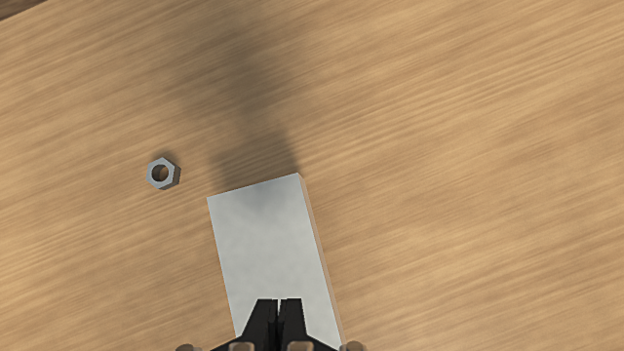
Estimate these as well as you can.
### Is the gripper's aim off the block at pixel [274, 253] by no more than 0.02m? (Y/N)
Y

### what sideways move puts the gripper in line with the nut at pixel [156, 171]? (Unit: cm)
10 left

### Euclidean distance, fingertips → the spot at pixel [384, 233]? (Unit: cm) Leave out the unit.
12

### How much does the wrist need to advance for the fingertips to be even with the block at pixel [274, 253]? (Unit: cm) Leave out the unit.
7

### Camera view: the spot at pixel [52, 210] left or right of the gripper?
left

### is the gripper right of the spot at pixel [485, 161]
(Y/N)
N

